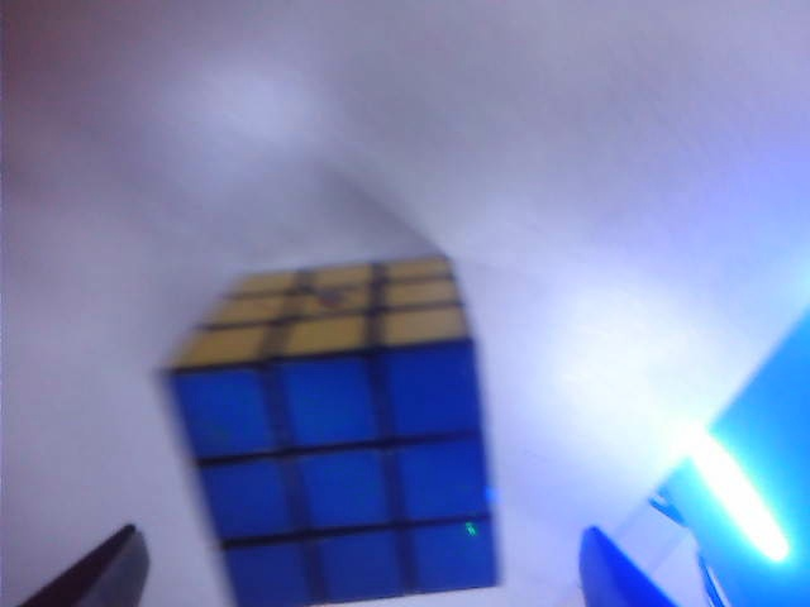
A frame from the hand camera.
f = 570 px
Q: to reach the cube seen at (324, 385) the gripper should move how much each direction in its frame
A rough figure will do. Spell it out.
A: Left by seven millimetres, up by sixteen millimetres, forward by nineteen millimetres
